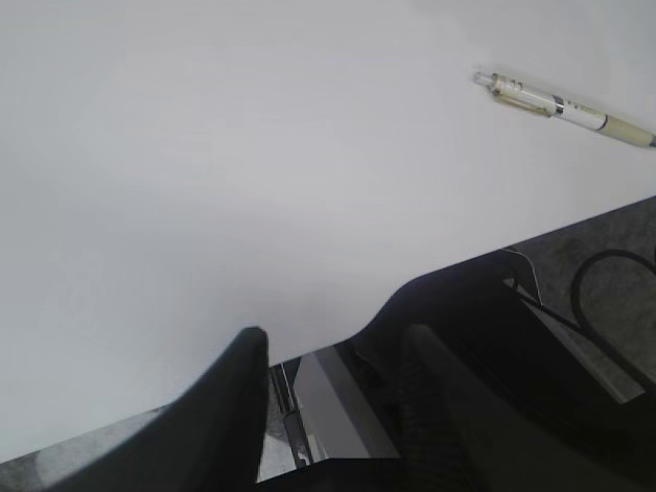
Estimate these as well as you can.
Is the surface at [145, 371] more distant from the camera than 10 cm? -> yes
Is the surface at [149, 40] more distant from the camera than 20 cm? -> yes
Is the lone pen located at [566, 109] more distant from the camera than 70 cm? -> no
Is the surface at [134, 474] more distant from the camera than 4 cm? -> yes
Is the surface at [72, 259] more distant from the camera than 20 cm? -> yes
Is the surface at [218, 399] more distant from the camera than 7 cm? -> yes
